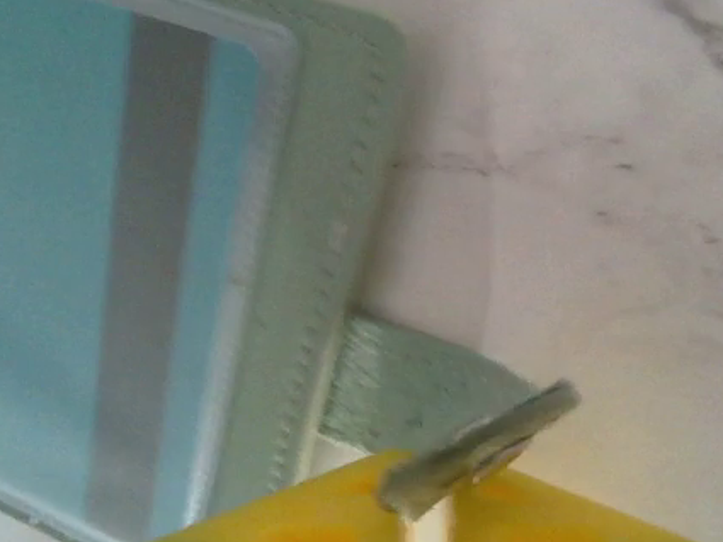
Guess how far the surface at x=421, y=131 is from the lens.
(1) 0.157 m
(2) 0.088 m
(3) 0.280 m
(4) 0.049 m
(2)

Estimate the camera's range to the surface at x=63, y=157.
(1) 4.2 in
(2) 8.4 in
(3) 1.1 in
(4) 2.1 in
(1)

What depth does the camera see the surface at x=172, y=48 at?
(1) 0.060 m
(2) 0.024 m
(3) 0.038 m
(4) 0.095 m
(4)

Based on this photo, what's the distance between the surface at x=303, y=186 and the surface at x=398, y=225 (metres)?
0.014 m

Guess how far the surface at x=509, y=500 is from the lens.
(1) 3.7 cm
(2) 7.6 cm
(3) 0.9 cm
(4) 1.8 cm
(2)

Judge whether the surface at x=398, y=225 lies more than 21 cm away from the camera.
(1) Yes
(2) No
(2)

